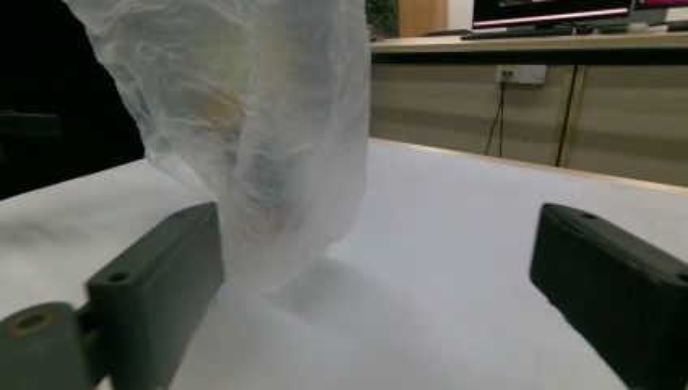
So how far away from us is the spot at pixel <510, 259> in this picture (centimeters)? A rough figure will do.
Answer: About 31 centimeters
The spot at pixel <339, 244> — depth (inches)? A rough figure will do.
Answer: About 14 inches
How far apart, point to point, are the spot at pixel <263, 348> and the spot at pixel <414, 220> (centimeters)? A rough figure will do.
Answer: About 20 centimeters
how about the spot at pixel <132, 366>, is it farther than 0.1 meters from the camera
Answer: No
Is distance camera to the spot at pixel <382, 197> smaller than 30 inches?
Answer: Yes
